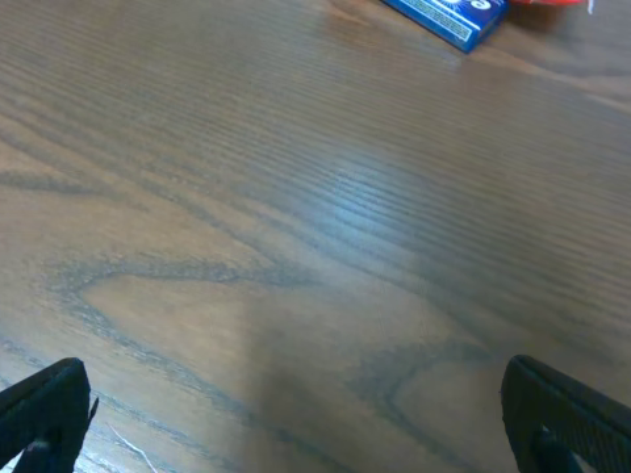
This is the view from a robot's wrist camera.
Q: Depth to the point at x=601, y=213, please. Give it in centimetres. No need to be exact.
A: approximately 23 centimetres
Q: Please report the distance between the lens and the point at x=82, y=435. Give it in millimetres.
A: approximately 93 millimetres
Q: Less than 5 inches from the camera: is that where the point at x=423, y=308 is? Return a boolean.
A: false
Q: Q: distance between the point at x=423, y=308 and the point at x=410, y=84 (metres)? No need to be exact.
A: approximately 0.14 metres
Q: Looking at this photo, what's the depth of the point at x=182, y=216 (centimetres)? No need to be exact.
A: approximately 20 centimetres
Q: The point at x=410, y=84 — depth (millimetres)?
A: approximately 256 millimetres
